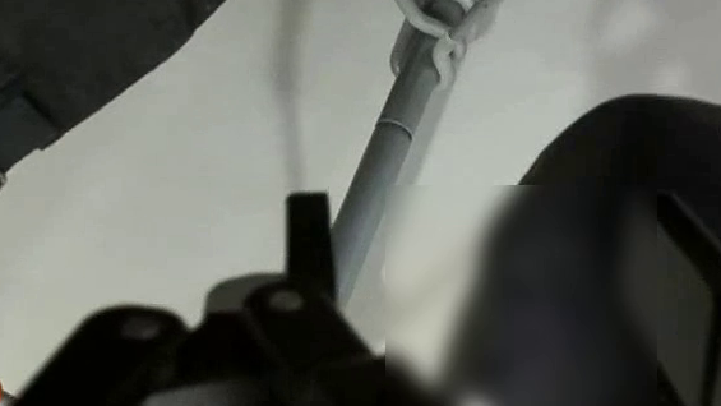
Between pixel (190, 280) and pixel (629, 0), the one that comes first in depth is pixel (190, 280).
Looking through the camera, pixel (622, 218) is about 17.3 centimeters away.
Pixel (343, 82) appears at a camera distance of 85.4 centimeters.
